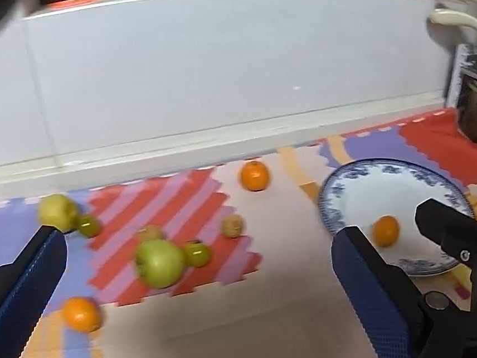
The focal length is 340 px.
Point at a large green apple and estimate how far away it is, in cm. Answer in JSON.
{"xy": [157, 260], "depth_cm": 29.7}
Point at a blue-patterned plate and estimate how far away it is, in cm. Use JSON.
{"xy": [368, 189], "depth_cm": 41.6}
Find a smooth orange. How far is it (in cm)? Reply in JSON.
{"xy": [387, 229], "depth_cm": 31.9}
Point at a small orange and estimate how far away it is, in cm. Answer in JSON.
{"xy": [83, 315], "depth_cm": 25.8}
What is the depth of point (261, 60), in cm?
44.7
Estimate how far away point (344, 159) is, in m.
0.49
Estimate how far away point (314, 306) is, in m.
0.28
